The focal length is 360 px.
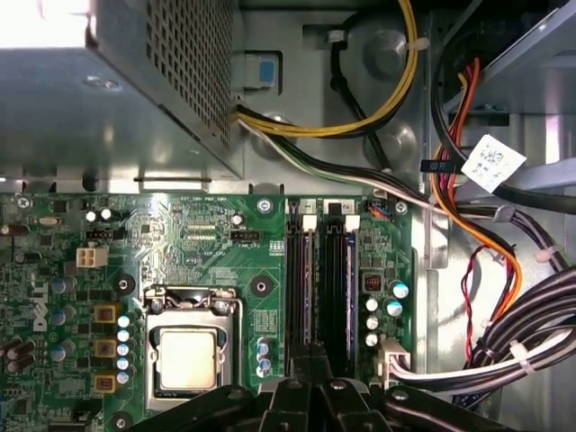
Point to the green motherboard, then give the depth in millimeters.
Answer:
[181,244], 192 millimeters

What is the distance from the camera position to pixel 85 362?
190 millimetres

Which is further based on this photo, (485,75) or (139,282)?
(139,282)

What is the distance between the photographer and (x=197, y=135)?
11.1cm

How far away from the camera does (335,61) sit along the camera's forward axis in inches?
7.86

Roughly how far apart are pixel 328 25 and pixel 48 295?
0.216 m

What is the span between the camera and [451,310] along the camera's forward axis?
19.5cm

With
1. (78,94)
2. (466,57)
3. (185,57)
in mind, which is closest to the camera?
(78,94)

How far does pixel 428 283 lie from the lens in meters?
0.192

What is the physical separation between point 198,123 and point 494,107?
15.9cm

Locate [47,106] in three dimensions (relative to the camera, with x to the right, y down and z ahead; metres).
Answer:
(-0.053, -0.025, 0.078)

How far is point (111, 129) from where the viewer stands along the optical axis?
0.317 ft

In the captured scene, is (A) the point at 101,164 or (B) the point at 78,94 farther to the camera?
(A) the point at 101,164

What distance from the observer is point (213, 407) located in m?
0.099

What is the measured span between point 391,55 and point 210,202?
131 millimetres

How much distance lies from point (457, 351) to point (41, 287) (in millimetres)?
232

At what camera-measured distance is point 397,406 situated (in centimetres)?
10.0

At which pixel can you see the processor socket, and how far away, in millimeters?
[187, 355], 185 millimeters

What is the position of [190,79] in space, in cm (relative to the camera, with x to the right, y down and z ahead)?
(-2.7, -4.0, 10.2)
